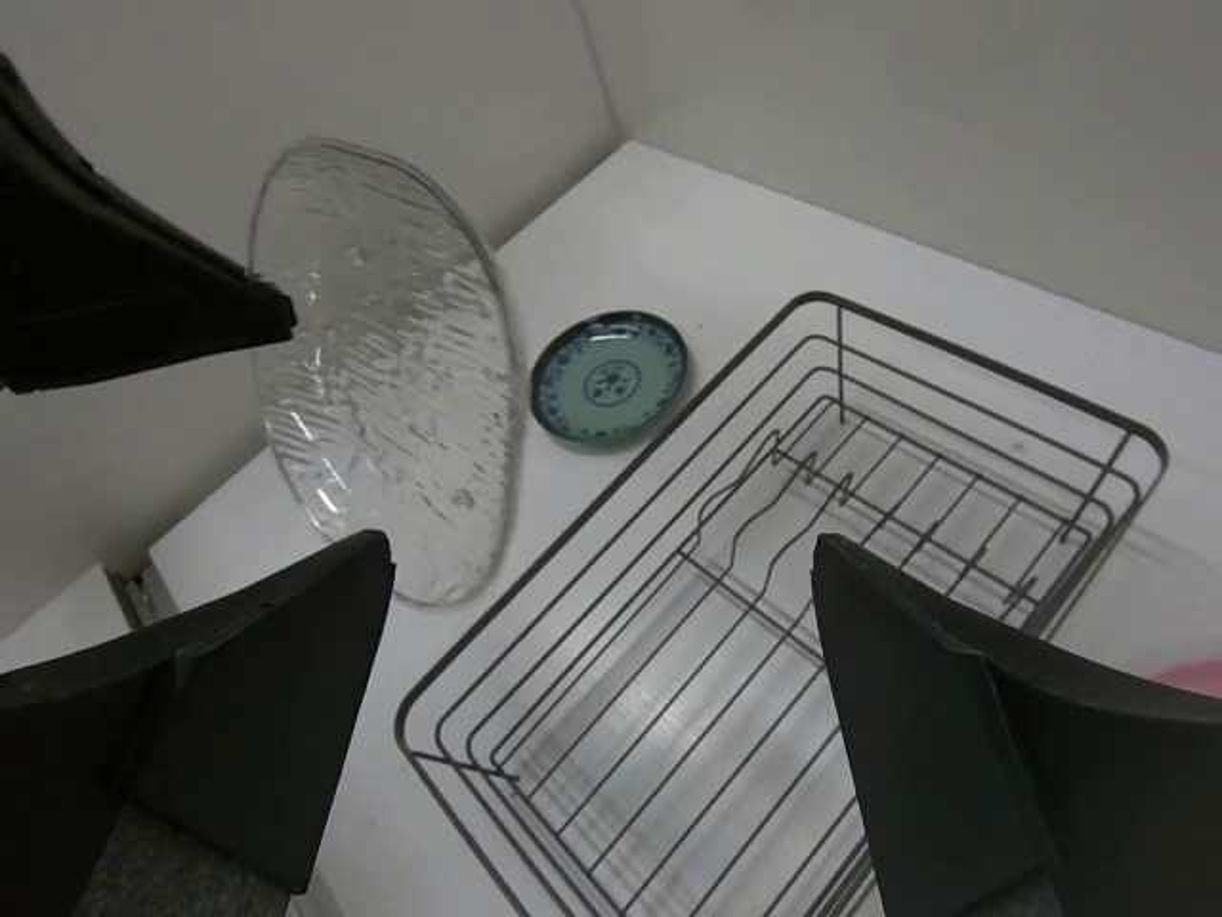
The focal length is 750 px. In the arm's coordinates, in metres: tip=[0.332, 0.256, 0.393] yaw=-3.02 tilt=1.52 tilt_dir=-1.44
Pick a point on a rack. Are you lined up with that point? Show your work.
Rack: at (625, 736)
Where the gripper would land if it went straight down: (799, 859)
Offset right in the image ~ -0.105 m
Offset up in the image ~ 0.078 m
Image right, in the arm's axes = (cos(yaw), sin(yaw)) = (cos(-3.02), sin(-3.02)) = (-0.993, -0.121)
Image up, in the arm's axes = (-sin(yaw), cos(yaw)) = (0.121, -0.993)
Move = offset right * image right + offset up * image up = -0.105 * (-0.993, -0.121) + 0.078 * (0.121, -0.993) = (0.114, -0.065) m
New position = tip + move = (0.332, 0.256) + (0.114, -0.065) = (0.446, 0.191) m
Distance to move = sqrt(0.114**2 + (-0.065)**2) = 0.131 m
Lined up (within 0.02 m)? 0.131 >= 0.02, so no
